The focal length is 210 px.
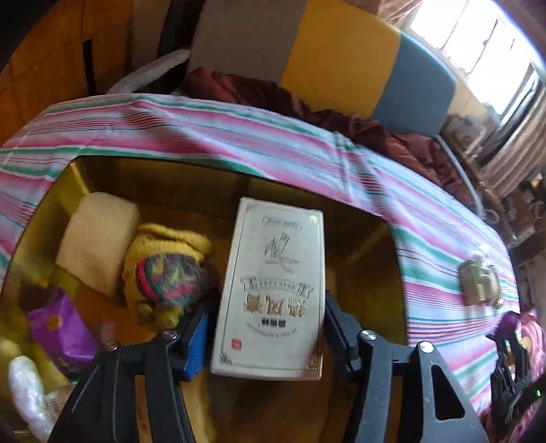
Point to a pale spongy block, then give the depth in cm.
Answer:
(96, 239), 10.4 cm

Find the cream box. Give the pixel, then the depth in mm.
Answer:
(273, 290), 93 mm

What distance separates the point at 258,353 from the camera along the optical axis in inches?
3.04

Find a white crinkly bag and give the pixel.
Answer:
[27, 392]

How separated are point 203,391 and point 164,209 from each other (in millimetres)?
143

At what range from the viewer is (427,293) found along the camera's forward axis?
18.1 cm

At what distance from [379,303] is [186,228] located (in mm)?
154

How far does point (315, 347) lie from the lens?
0.08 m

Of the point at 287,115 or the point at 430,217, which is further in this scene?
the point at 287,115

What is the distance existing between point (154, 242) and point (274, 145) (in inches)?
7.48

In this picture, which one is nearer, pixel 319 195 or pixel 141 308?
pixel 141 308

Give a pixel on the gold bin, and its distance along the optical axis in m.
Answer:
(372,218), 0.138 m

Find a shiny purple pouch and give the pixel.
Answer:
(61, 327)

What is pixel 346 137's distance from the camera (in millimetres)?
305

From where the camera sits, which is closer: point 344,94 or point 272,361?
point 272,361

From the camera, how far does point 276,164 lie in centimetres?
21.9

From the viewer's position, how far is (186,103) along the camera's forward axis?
25.4cm

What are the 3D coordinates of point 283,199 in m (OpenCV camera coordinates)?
(0.011, -0.026, 0.142)

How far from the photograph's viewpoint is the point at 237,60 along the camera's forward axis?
551 mm

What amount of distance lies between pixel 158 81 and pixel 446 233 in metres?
0.81

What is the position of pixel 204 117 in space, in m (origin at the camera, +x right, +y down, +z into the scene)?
(-0.086, -0.163, 0.240)

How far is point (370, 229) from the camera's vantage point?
0.14 m
